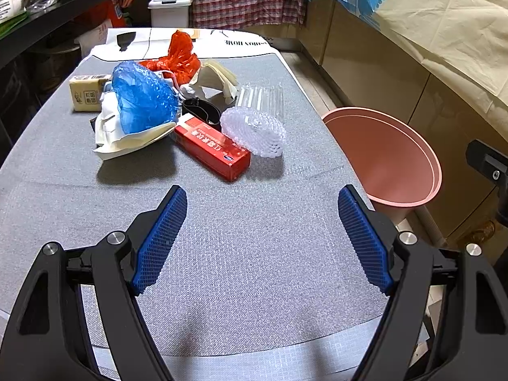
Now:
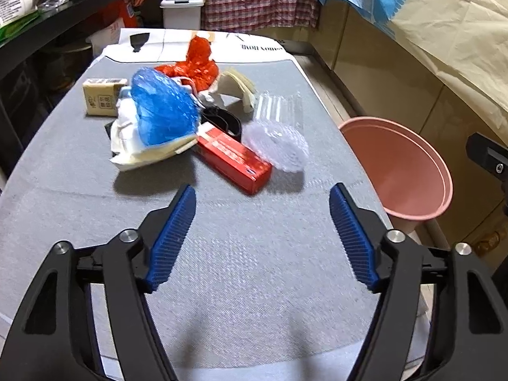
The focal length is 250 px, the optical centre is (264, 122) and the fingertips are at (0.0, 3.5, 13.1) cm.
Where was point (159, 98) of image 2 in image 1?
[138, 88]
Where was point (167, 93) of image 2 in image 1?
[146, 84]
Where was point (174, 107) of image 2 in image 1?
[153, 97]
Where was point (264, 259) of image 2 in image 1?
[242, 245]
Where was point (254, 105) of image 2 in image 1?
[235, 96]
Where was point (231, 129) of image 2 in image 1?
[211, 119]
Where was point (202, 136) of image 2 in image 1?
[182, 126]
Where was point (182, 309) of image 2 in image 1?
[161, 295]
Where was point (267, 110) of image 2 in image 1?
[248, 101]
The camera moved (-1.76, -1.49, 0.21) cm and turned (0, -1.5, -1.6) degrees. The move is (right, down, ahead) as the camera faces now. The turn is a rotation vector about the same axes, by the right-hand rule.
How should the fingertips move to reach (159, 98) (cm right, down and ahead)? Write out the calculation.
In image 1: (138, 88)
Lens distortion: too large to triangulate
Depth ~ 24.7 cm
Right of the camera ~ -11.1 cm
Down from the camera ~ -2.6 cm
Offset = (right, down, depth) - fingertips = (-11.1, -2.6, 24.7) - (0.0, 3.5, 13.1) = (-11.1, -6.1, 11.6) cm
Would the fingertips close on that exact spot? no
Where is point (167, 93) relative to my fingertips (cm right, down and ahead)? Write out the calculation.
In image 1: (146, 84)
Lens distortion: too large to triangulate
Depth ~ 25.3 cm
Right of the camera ~ -10.3 cm
Down from the camera ~ -3.2 cm
Offset = (right, down, depth) - fingertips = (-10.3, -3.2, 25.3) - (0.0, 3.5, 13.1) = (-10.3, -6.7, 12.2) cm
Would the fingertips close on that exact spot? no
